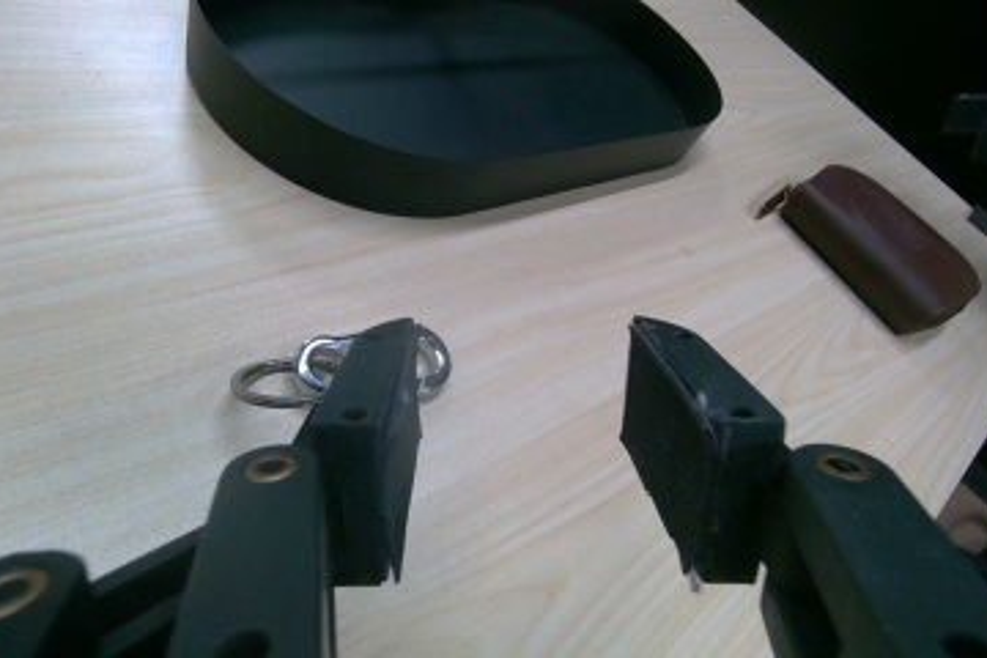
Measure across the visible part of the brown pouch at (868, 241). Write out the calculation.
True size ≈ 9.9 cm
Edge pixels: (804, 185), (953, 314)
Size in the image = √((953 - 804)² + (314 - 185)²) = 197 px
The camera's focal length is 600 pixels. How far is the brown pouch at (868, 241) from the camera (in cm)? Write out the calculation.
Depth = focal length · true size / size in the image = 600 · 9.9 / 197 = 30.2 cm
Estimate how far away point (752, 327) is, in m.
0.268
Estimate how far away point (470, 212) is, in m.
0.236
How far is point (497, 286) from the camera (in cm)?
22.0
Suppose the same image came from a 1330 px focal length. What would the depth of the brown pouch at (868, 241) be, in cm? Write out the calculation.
Depth = focal length · true size / size in the image = 1330 · 9.9 / 197 = 66.8 cm
